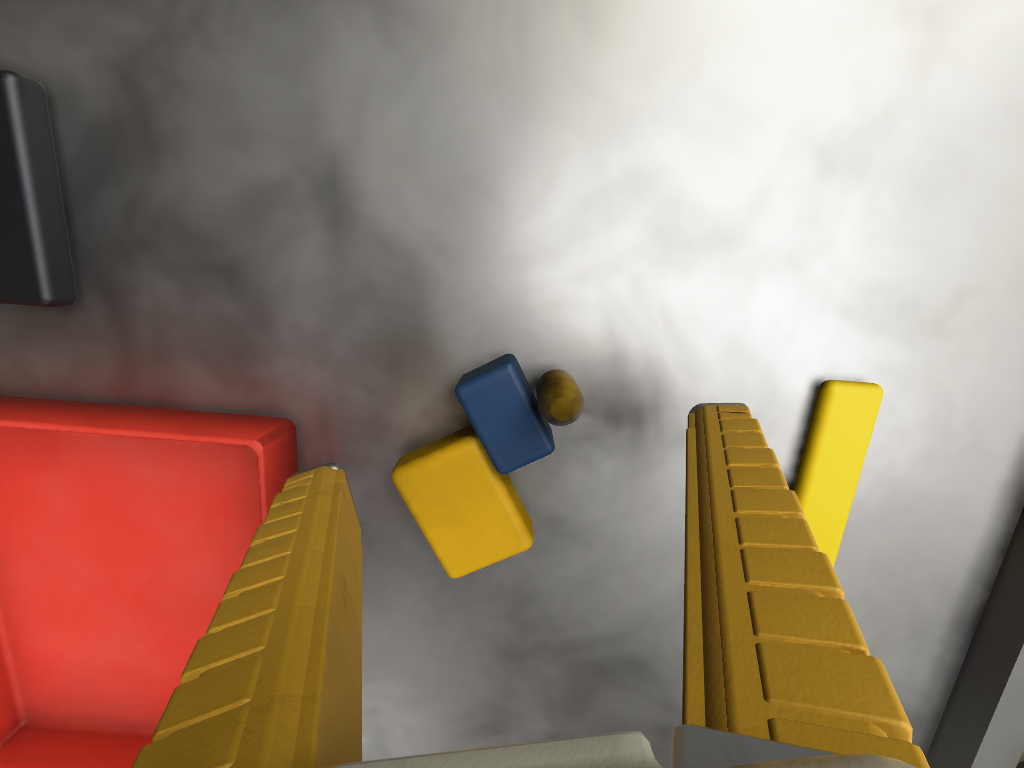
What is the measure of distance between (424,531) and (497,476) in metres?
0.038

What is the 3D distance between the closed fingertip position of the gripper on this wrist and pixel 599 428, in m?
0.046

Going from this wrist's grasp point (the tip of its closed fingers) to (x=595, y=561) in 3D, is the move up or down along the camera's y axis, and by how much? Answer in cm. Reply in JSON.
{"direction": "down", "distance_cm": 5.0}

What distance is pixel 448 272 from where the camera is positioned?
179mm

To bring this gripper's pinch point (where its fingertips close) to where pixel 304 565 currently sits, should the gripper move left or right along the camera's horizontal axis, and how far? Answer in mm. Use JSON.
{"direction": "left", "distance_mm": 48}

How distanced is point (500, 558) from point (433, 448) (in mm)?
53

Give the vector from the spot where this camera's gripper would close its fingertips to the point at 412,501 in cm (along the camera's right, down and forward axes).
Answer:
(-4.1, 1.6, 1.6)

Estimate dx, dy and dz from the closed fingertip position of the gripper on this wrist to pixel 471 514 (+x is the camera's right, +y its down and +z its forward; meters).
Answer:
(-0.018, 0.021, 0.017)

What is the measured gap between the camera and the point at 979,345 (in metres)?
0.182

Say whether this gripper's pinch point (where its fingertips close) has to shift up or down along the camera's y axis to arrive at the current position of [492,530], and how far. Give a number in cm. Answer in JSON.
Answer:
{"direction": "down", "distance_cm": 2.8}

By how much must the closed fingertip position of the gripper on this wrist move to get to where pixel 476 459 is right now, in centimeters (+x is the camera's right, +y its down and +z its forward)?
(-1.6, -0.2, 1.1)

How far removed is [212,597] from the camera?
0.214 meters

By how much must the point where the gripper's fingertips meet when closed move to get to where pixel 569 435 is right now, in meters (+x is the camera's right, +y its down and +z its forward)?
(0.022, -0.009, 0.029)

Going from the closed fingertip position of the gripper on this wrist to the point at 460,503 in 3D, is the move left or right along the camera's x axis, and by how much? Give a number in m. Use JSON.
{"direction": "left", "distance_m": 0.022}

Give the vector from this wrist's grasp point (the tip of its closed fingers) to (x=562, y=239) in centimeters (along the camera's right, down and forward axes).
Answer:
(1.7, -8.6, 1.0)

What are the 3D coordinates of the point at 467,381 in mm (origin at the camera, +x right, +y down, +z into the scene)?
(-16, -1, 168)

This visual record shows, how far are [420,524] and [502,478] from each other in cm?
3.8

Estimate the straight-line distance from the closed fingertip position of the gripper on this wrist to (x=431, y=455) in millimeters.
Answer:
36

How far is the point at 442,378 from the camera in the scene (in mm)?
189

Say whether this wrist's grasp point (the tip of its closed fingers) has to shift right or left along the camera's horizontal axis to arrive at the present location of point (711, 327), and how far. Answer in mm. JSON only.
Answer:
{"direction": "right", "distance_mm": 77}
